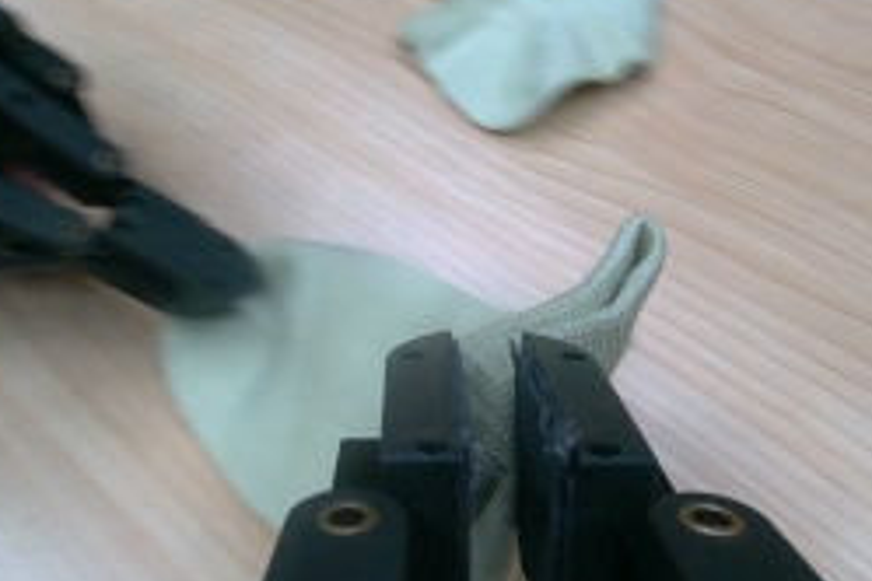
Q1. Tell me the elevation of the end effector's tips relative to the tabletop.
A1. 8.2 cm

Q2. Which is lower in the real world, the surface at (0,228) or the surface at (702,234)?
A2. the surface at (702,234)

